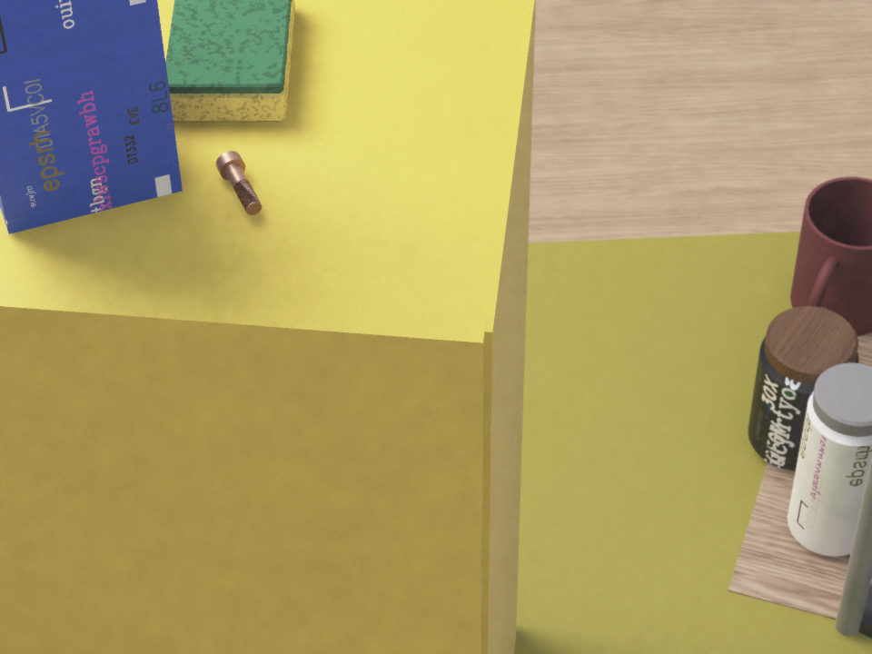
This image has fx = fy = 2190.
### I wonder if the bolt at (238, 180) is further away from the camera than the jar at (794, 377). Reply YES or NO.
NO

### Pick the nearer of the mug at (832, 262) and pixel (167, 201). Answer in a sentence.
It looks like pixel (167, 201) is nearer.

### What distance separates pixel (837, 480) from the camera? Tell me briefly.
Roughly 150.7 centimetres from the viewpoint.

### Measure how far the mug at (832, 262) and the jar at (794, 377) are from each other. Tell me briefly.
approx 14.0 centimetres

